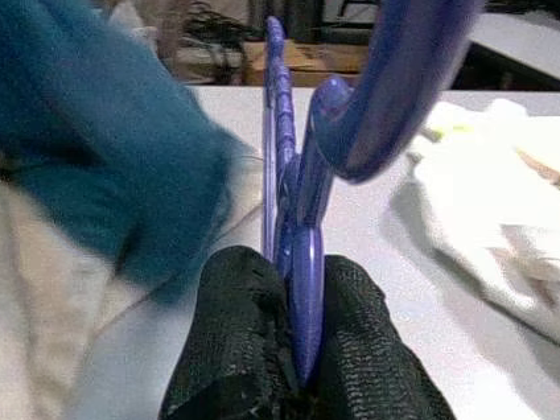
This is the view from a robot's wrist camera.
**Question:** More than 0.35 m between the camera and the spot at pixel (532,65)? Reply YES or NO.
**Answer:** YES

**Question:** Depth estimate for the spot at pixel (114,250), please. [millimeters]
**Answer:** Around 300 mm.

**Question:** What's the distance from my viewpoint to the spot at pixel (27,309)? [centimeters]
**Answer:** 23.6 cm.

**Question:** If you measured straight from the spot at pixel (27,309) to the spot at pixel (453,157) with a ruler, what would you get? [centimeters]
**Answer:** That's roughly 33.5 cm.

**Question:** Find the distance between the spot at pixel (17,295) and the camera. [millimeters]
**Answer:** It's 234 mm away.

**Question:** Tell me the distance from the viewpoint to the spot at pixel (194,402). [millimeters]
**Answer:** 59 mm.

